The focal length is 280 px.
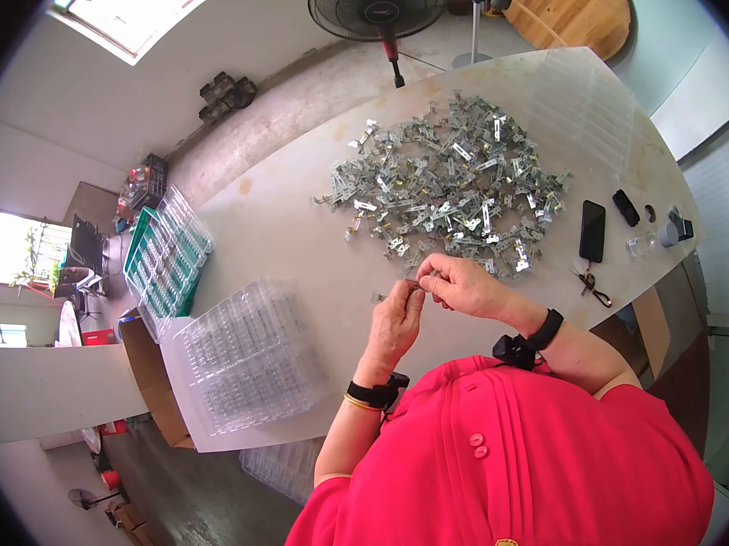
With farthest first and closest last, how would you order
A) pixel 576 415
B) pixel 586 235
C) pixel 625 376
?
pixel 586 235 → pixel 625 376 → pixel 576 415

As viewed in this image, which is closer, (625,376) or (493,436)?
(493,436)

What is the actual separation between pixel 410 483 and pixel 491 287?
0.248 metres

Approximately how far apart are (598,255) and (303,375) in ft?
2.712

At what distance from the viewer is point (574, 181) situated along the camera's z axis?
590 millimetres

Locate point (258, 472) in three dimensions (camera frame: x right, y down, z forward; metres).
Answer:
(-0.477, 0.866, 0.937)

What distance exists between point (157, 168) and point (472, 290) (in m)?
2.998

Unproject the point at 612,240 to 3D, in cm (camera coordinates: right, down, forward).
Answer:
(67.7, -9.9, 54.4)

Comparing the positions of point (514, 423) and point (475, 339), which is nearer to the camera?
point (514, 423)

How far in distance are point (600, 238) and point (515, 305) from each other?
0.533m

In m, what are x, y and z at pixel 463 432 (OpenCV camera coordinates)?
(0.087, 0.141, 0.208)

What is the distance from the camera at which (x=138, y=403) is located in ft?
4.369

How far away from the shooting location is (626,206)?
1.714ft

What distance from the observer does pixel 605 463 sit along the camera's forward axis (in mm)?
111

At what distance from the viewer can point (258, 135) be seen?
1867mm

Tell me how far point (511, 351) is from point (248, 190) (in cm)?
89.4

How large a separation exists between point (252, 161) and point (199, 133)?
3.279ft

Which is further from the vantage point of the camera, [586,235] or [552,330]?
[586,235]

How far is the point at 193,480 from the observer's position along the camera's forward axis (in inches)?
67.22

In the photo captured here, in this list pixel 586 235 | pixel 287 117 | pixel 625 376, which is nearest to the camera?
pixel 625 376

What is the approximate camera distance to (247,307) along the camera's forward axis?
2.220 ft

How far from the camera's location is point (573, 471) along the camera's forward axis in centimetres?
12.1

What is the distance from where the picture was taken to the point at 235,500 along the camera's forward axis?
1584mm
